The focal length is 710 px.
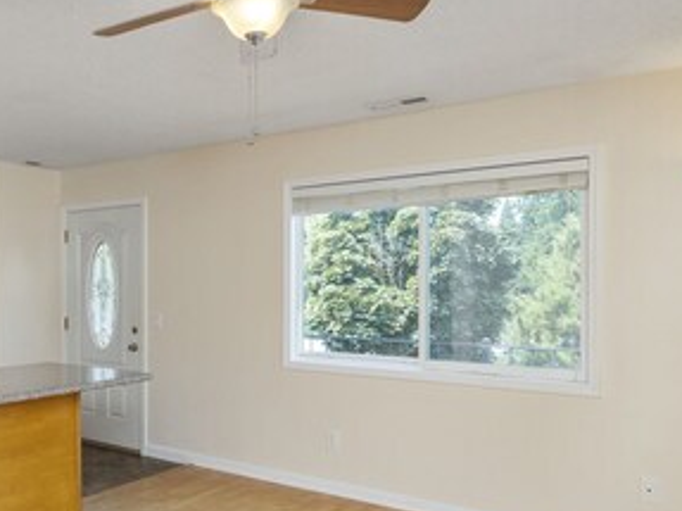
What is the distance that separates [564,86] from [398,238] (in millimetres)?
1252

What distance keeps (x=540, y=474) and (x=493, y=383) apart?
0.53 meters

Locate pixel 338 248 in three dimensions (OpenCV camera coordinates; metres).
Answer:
(-0.05, -0.04, 4.89)

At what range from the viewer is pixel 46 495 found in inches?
128

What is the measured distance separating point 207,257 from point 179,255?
28cm

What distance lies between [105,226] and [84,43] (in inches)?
119

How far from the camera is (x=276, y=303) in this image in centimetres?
494

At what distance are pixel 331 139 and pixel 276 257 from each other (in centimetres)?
88

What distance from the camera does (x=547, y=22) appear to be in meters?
3.10

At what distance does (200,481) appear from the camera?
480 centimetres

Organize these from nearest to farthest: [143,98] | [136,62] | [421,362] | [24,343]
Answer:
[136,62]
[143,98]
[421,362]
[24,343]

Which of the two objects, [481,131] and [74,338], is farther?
[74,338]

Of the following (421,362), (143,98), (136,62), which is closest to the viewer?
(136,62)

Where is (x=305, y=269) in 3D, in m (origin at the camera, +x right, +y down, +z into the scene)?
(-0.27, 0.10, 4.99)

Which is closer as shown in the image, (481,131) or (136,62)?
(136,62)

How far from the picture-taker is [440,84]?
12.9 feet

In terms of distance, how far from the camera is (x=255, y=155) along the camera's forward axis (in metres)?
5.07

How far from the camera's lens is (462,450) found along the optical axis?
171 inches

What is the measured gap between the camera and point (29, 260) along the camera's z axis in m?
5.62

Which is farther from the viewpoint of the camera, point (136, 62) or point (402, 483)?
point (402, 483)

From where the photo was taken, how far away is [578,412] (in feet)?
13.3

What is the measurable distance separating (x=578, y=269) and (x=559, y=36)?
4.50ft

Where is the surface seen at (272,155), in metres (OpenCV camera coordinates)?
(-0.51, -0.70, 5.01)
